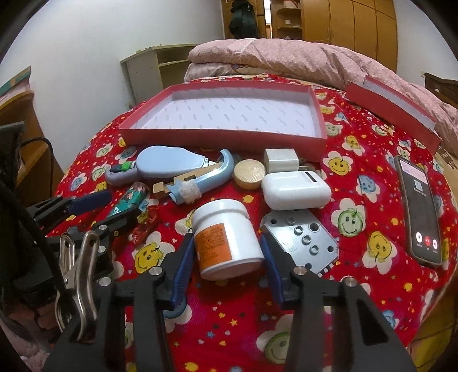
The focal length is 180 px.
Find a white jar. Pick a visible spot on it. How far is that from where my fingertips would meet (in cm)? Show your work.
Where the fingertips would meet: at (230, 241), depth ~ 12.9 cm
White jar: at (228, 248), depth ~ 9.1 cm
Forward = object depth - fingertip depth = 9.1 - 12.9 = -3.8 cm
Right of the fingertips ~ -0.2 cm
Down from the fingertips ~ -0.7 cm
Total distance = sqrt(forward**2 + right**2 + down**2) = sqrt((-3.8)**2 + (-0.2)**2 + (-0.7)**2) = 3.9 cm
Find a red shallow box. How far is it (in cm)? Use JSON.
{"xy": [252, 116], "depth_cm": 24.2}
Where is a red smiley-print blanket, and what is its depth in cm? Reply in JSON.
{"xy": [229, 326], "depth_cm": 9.1}
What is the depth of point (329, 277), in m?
0.105
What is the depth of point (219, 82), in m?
0.289
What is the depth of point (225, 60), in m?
0.664
